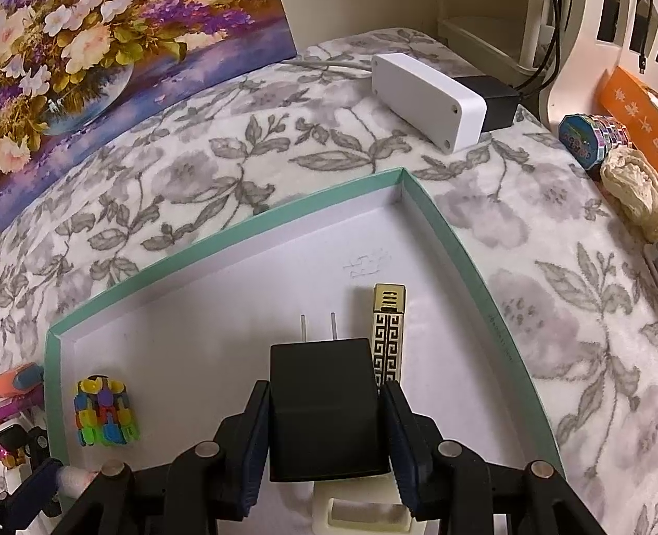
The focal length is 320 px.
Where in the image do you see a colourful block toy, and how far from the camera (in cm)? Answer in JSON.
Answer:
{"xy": [103, 412], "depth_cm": 13.7}

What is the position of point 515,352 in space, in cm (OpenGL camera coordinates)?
(8.7, -3.7, -12.7)

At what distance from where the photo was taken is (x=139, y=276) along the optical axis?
181mm

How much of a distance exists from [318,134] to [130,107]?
277 millimetres

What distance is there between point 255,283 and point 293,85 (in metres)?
0.24

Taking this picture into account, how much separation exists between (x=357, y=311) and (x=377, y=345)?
0.110 feet

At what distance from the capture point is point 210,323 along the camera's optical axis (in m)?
0.19

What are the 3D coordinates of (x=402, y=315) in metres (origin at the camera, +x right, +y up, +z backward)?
(0.035, -0.023, -0.150)

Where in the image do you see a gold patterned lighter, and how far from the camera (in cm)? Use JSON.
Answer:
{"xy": [388, 335], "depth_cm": 14.6}

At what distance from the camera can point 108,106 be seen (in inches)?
12.16

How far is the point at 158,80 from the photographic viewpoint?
0.31 meters

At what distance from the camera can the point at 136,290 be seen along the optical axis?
189 millimetres

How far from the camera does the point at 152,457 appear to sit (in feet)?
0.49

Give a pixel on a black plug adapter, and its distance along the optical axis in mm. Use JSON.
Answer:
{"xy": [325, 408], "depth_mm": 99}

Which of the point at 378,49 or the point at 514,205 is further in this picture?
the point at 378,49

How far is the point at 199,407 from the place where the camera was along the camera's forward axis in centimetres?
16.1

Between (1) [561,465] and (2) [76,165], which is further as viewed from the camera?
(2) [76,165]

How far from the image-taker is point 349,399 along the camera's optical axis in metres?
0.10

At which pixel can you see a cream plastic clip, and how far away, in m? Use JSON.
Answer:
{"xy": [367, 528], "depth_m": 0.103}

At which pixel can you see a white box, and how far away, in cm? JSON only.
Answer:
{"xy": [429, 89], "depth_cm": 20.6}

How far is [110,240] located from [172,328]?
0.13 metres

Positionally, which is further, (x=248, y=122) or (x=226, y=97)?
(x=226, y=97)
